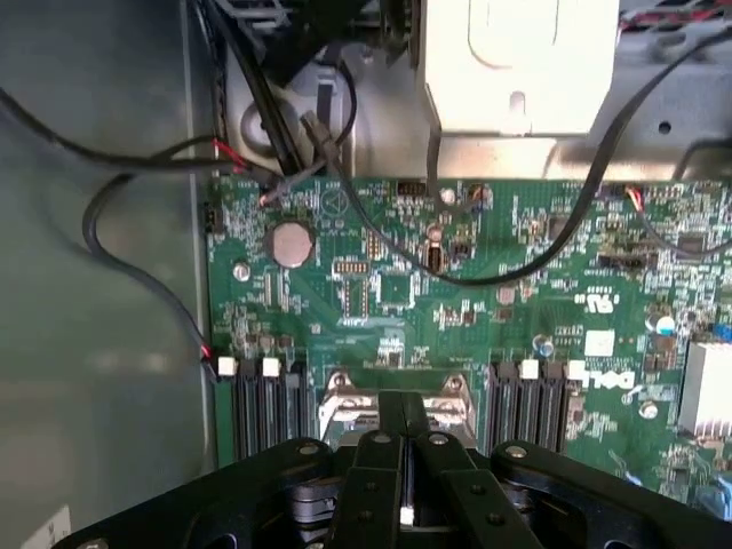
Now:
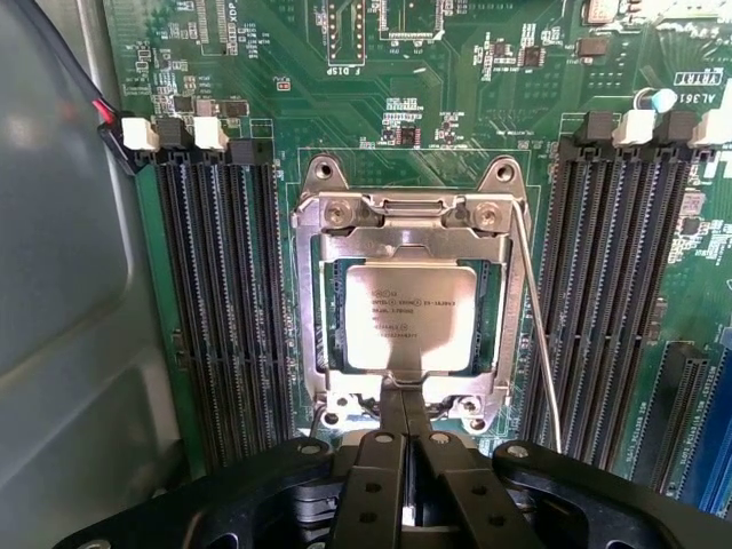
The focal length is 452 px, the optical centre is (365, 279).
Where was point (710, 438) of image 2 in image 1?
out of view
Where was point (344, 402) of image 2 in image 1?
hidden
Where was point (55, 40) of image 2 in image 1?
[188, 320]
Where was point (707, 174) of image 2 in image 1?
[584, 385]
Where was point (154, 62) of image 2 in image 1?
[235, 314]
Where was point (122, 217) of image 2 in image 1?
[205, 408]
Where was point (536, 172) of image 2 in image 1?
[476, 382]
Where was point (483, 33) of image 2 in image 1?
[438, 304]
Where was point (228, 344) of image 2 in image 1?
hidden
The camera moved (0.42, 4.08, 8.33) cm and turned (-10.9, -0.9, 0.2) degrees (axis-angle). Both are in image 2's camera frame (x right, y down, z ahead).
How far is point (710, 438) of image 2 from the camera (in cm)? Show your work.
Same point in image 1: out of view, so can't triangulate
Depth by eye: about 16.5 cm
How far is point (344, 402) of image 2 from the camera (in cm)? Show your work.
Same point in image 1: hidden, so can't triangulate
Depth by eye: about 16.7 cm
